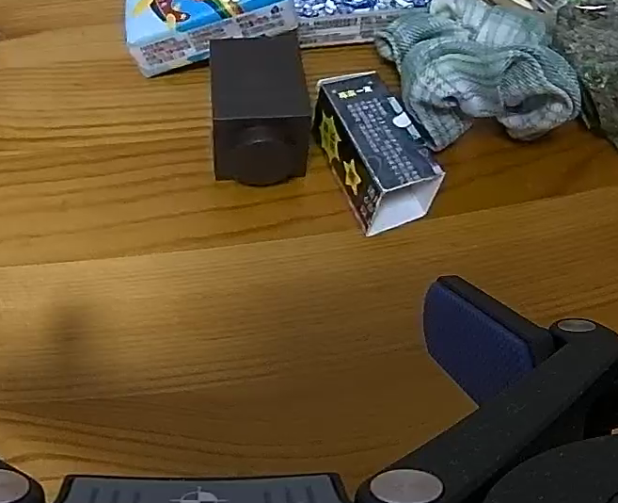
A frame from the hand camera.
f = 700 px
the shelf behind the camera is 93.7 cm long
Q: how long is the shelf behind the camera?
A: 93.7 cm
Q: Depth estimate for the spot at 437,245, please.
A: ~23.5 cm.
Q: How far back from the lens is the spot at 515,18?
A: ~26.8 cm.
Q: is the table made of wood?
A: yes, it looks like wood
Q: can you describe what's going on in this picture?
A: a robot gripper with a dark blue pad is reaching over a wooden surface. near the top there's a plain dark box beside an open-ended black box with yellow stars, with colourful packages behind them. a bunched-up green and white checked cloth sits off to the right.
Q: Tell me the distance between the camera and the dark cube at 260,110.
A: ~22.0 cm.
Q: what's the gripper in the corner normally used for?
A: grabbing and holding things
